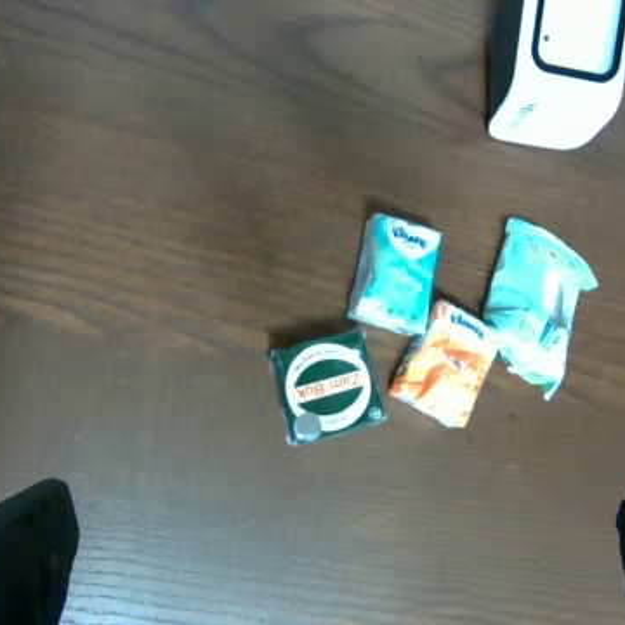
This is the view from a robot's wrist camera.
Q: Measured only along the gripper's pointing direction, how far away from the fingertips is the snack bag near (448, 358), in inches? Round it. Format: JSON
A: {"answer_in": 10}
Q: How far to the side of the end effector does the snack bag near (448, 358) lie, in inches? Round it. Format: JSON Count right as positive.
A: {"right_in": 3}
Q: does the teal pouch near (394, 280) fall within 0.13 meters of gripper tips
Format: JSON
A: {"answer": false}
